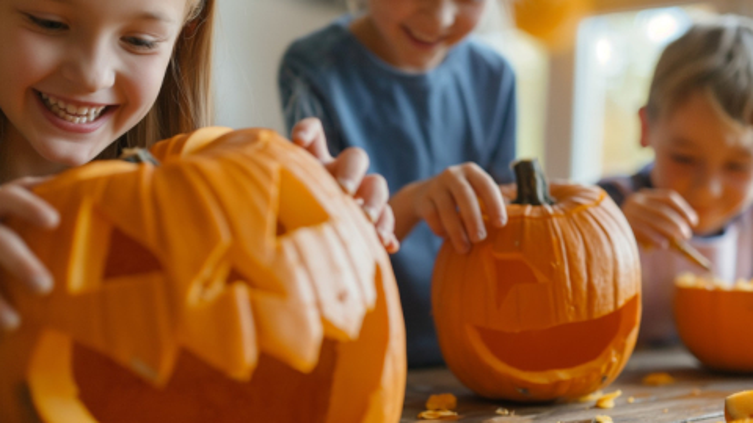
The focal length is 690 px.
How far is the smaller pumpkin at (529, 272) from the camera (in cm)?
99.2
